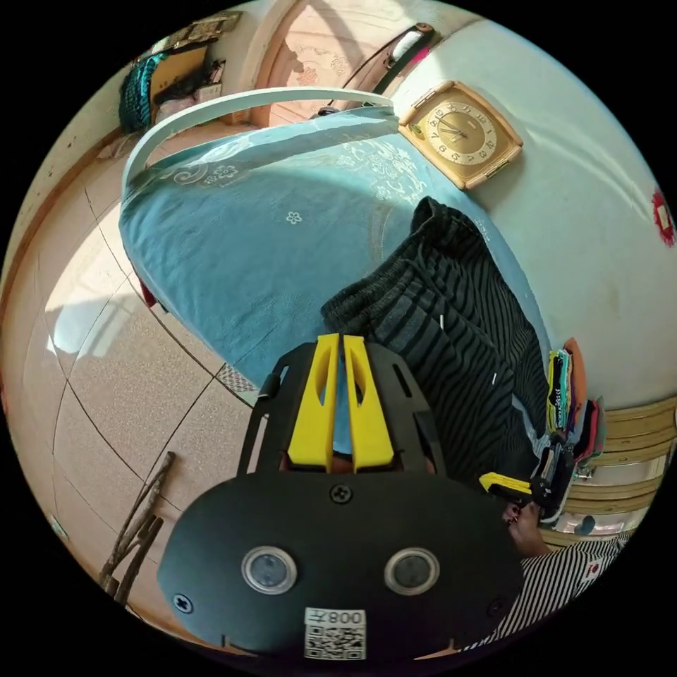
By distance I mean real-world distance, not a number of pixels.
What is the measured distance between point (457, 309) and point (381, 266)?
7.25 inches

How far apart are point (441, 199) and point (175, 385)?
1.215 meters

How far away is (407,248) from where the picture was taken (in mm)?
332

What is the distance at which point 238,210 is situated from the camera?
0.237 m

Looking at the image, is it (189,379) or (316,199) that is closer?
(316,199)

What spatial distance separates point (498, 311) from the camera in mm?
447

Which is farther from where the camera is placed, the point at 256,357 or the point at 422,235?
the point at 422,235

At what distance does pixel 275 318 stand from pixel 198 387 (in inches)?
28.37

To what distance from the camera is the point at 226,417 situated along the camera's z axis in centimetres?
71.5

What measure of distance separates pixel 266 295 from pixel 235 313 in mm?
45

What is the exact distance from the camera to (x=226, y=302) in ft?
0.727

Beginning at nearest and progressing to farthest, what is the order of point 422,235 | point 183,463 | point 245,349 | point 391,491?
point 391,491 → point 245,349 → point 422,235 → point 183,463

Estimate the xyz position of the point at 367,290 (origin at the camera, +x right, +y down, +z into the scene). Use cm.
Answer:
(3.7, -7.8, 28.1)

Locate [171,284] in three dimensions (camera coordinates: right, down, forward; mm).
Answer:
(-223, -78, 195)

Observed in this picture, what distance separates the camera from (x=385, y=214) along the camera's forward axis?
36.6 centimetres

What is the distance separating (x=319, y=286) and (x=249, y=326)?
111 mm

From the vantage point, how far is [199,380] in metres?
0.704

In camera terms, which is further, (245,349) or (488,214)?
(488,214)

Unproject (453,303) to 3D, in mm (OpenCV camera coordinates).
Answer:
(221, -80, 356)

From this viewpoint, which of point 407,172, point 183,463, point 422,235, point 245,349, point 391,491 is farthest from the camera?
point 183,463

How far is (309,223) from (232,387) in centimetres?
70.7

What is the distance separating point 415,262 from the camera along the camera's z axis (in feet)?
1.091

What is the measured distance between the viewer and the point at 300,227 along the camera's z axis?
0.909ft
